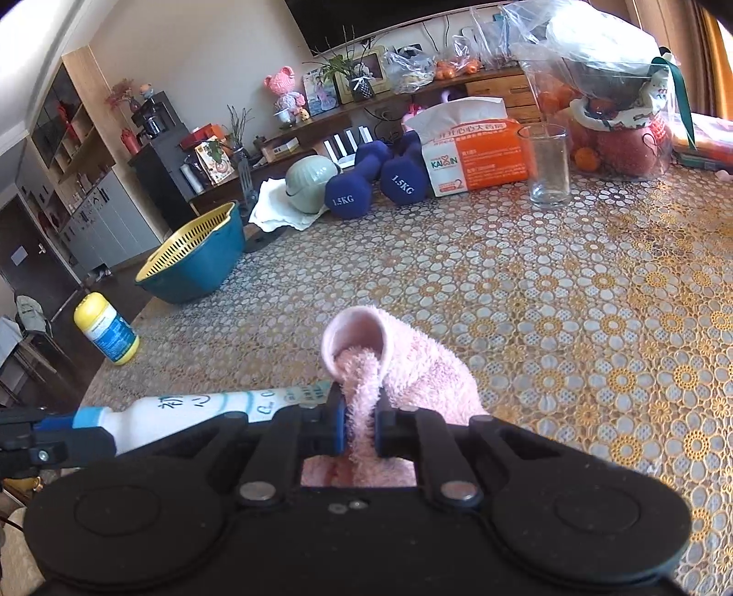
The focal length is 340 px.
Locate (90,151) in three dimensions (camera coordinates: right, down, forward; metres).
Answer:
(-2.645, -1.588, 2.293)

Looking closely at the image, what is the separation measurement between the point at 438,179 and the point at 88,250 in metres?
4.718

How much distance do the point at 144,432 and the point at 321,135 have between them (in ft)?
6.271

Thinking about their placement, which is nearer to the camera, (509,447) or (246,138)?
(509,447)

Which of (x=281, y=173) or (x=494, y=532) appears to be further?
(x=281, y=173)

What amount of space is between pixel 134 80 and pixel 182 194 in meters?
1.186

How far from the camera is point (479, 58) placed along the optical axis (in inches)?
47.25

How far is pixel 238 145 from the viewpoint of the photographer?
2.078m

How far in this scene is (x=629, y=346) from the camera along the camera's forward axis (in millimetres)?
170

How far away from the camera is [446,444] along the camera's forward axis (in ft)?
0.249

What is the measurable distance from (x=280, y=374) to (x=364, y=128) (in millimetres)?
1740

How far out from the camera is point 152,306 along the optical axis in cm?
53.7

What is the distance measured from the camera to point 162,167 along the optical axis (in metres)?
2.049

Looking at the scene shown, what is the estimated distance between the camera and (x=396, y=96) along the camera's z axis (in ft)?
4.386

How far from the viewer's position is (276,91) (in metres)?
1.706

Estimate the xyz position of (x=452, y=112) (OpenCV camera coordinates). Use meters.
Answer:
(0.112, -0.239, 0.348)

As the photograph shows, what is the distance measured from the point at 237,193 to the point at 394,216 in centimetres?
195.8

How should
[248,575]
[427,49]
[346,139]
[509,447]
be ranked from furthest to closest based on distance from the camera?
[346,139] > [427,49] > [509,447] > [248,575]

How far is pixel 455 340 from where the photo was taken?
23.8 centimetres

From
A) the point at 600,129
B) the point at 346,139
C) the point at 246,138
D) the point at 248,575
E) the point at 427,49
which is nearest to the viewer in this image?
the point at 248,575

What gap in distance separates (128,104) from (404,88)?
231.3 centimetres

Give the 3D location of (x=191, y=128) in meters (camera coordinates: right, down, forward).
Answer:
(-1.300, -1.423, 2.130)

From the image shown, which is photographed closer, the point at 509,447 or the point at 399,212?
the point at 509,447
